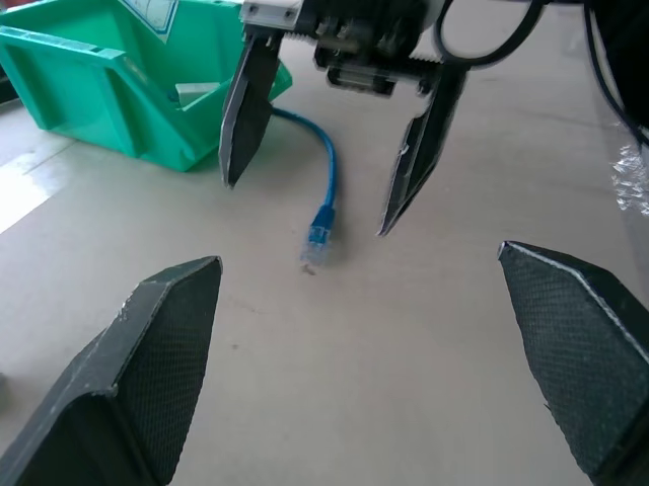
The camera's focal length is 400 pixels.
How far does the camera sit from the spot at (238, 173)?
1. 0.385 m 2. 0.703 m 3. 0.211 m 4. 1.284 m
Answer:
3
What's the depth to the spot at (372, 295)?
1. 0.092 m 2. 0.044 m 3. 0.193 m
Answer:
3
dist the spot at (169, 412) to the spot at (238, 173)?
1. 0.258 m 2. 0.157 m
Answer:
2
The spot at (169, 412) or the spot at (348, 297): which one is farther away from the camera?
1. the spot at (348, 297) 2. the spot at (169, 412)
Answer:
1
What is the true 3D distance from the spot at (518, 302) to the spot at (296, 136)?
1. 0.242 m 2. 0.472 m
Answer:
1
